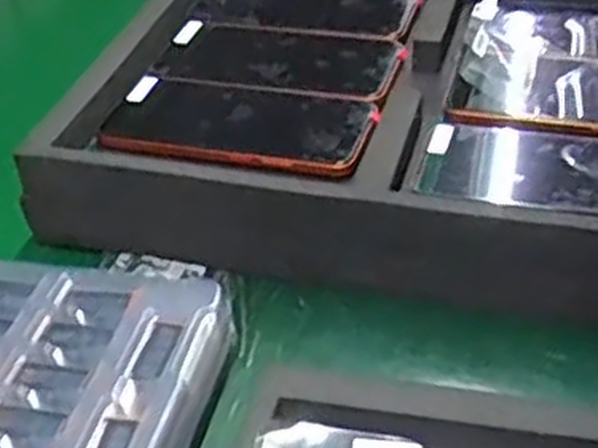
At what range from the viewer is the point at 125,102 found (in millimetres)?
638

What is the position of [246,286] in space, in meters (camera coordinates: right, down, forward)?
(-0.032, 0.038, 0.576)

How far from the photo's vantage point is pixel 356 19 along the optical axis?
0.734m

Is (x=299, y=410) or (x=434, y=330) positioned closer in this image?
(x=299, y=410)

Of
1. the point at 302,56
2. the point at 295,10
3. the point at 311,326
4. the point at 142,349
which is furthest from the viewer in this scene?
the point at 295,10

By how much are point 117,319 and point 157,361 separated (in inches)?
1.48

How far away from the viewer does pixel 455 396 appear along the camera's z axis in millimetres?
446

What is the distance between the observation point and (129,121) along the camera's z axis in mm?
638

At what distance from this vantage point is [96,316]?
498mm

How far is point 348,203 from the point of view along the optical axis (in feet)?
1.703

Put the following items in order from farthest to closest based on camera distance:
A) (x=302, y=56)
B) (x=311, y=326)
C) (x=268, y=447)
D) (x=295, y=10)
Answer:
(x=295, y=10)
(x=302, y=56)
(x=311, y=326)
(x=268, y=447)

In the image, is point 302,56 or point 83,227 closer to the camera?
point 83,227

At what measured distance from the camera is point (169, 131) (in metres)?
0.630

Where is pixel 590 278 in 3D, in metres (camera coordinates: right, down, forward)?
(0.156, 0.029, 0.501)

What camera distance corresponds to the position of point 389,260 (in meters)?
0.538

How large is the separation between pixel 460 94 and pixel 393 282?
0.149 metres

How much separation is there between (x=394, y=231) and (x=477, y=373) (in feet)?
0.293

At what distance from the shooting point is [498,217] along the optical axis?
1.620ft

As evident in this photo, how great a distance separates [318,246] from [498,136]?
0.441 feet

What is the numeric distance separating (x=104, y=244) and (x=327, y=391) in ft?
0.678

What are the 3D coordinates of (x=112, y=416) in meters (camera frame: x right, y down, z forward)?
(-0.087, 0.091, 0.447)

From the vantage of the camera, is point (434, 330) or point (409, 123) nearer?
point (434, 330)
